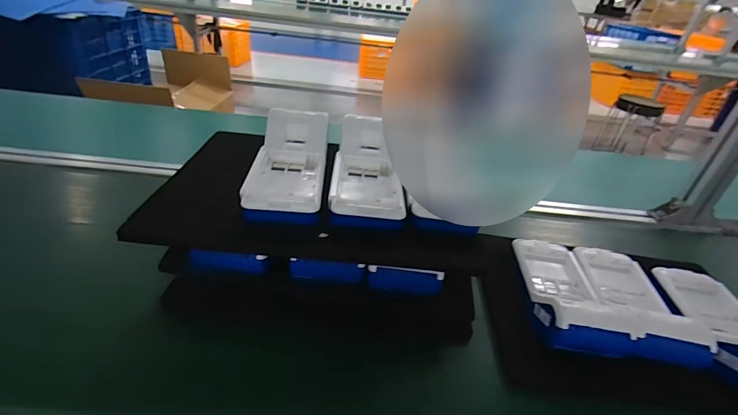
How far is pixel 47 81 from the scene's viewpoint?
1428 millimetres

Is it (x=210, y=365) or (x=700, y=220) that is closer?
(x=210, y=365)

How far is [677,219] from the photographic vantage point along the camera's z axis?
673 mm

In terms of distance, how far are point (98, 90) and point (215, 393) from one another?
1626 mm

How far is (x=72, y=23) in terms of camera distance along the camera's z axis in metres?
1.399

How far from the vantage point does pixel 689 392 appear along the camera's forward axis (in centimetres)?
37.3

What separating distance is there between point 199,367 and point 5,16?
1540 mm

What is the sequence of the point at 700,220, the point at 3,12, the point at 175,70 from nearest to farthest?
1. the point at 700,220
2. the point at 3,12
3. the point at 175,70

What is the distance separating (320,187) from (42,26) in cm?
160.1

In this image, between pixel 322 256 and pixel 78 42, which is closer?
pixel 322 256

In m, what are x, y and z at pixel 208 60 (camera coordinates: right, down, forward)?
(-0.869, -0.795, 2.003)

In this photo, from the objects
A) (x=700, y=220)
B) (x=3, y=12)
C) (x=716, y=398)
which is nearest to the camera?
(x=716, y=398)

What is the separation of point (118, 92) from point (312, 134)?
1.484m

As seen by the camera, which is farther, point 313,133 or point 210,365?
point 313,133

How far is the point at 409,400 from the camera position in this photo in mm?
405

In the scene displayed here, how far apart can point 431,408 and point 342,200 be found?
0.243 m

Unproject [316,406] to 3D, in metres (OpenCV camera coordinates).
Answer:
(-0.059, 0.223, 0.415)

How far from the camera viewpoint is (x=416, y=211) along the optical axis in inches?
15.40

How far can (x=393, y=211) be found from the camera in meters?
0.375

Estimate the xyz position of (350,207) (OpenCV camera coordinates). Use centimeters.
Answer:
(-1.8, 0.0, 37.2)

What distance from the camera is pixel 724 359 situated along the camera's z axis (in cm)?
38.4

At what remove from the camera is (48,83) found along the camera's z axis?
1.434 m

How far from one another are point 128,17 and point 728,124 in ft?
6.912
